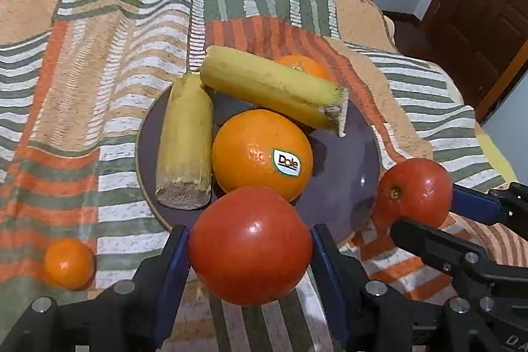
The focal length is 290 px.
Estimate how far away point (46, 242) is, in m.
0.167
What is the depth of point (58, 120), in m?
0.218
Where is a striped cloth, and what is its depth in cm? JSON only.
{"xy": [22, 158], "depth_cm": 18.5}
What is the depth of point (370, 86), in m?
0.295
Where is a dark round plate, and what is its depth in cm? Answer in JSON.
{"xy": [339, 195], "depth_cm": 21.5}
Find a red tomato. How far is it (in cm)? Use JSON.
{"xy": [249, 246], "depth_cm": 9.4}
